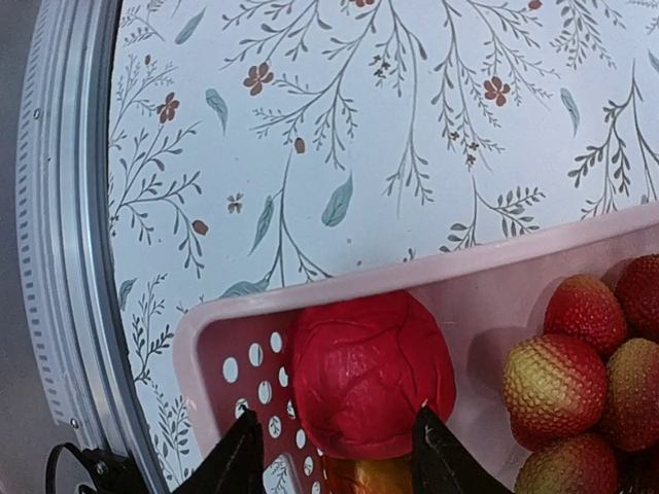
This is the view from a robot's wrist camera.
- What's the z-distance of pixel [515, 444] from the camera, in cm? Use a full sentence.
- Pixel [515, 444] lies at roughly 14.0 cm from the camera.
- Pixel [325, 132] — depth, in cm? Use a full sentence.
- The camera is separated from pixel [325, 132] by 16.5 cm.
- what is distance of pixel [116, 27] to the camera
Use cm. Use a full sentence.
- From where the picture was taken, pixel [116, 27] is about 22.2 cm away.
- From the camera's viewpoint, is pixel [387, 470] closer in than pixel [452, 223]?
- Yes
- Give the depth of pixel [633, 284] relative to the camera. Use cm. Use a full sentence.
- Along the camera's viewing axis, pixel [633, 284] is 10.2 cm out.
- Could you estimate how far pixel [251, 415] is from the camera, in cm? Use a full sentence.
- The distance from the camera to pixel [251, 415] comes out to 8.7 cm.
